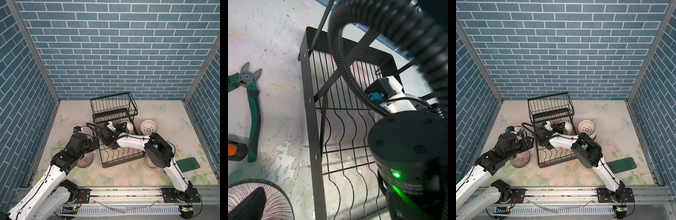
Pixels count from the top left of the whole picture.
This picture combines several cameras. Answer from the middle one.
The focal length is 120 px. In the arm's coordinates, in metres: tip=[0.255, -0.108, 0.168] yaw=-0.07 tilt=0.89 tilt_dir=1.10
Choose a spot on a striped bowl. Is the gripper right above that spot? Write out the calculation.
Striped bowl: pixel (276, 201)
Where the gripper would land: (285, 177)
Offset right in the image ≈ -0.018 m
Offset up in the image ≈ -0.026 m
Image right, in the arm's axes = (cos(yaw), sin(yaw)) = (cos(-0.07), sin(-0.07)) = (0.998, -0.070)
Image up, in the arm's axes = (-sin(yaw), cos(yaw)) = (0.070, 0.998)
Move = offset right × image right + offset up × image up = -0.018 × (0.998, -0.070) + (-0.026) × (0.070, 0.998) = (-0.020, -0.025) m
Goal = tip + move = (0.255, -0.108) + (-0.020, -0.025) = (0.235, -0.133) m
Distance to move = √((-0.020)² + (-0.025)²) = 0.032 m
Lined up (within 0.02 m)? 0.032 ≥ 0.02, so no
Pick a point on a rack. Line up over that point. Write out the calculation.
Rack: pixel (312, 114)
Where the gripper would land: (285, 177)
Offset right in the image ≈ 0.026 m
Offset up in the image ≈ 0.099 m
Image right, in the arm's axes = (cos(yaw), sin(yaw)) = (cos(-0.07), sin(-0.07)) = (0.998, -0.070)
Image up, in the arm's axes = (-sin(yaw), cos(yaw)) = (0.070, 0.998)
Move = offset right × image right + offset up × image up = 0.026 × (0.998, -0.070) + 0.099 × (0.070, 0.998) = (0.033, 0.097) m
Goal = tip + move = (0.255, -0.108) + (0.033, 0.097) = (0.288, -0.011) m
Distance to move = √(0.033² + 0.097²) = 0.102 m
Lined up already (within 0.02 m)? 0.102 ≥ 0.02, so no
